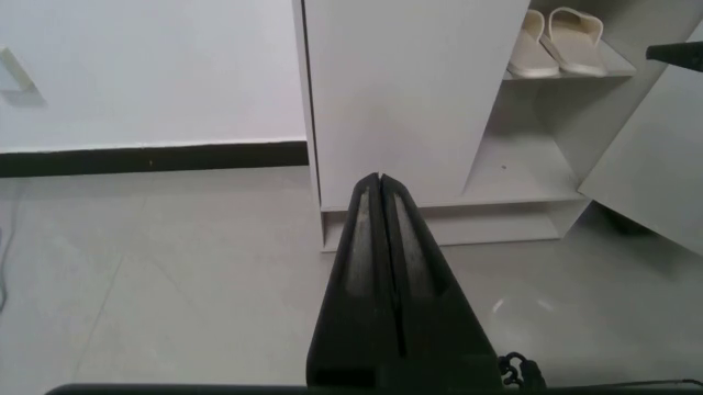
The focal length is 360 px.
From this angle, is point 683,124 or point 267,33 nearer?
point 683,124

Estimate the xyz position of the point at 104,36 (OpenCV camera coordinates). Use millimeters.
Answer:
(-384, -259, 552)

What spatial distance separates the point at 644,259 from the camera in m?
0.65

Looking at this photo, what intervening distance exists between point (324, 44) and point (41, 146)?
67.0cm

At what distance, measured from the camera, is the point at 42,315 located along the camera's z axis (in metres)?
0.56

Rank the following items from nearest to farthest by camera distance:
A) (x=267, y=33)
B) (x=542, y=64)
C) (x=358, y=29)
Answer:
(x=358, y=29), (x=542, y=64), (x=267, y=33)

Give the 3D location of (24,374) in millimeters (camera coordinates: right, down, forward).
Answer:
(-469, 251, 508)

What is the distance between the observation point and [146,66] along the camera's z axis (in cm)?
59.2

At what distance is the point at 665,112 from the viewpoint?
0.41m

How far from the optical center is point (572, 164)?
585 millimetres

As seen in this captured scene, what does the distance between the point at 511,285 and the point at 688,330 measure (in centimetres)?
28.1

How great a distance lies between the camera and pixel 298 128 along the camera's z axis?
705 millimetres

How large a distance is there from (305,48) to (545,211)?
57.0 cm

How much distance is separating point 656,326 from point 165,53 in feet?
3.02

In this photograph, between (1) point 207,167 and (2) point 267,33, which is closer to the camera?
(2) point 267,33

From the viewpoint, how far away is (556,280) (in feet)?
2.03

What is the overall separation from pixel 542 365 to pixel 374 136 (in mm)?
426

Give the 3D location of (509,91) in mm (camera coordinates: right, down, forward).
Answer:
(321, -221, 709)

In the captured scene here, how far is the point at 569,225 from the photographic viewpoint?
2.063 feet

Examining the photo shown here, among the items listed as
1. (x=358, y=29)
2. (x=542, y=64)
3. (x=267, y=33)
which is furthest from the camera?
(x=267, y=33)

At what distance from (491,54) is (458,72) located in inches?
1.45

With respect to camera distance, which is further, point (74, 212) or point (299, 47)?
point (74, 212)

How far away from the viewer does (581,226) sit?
689mm
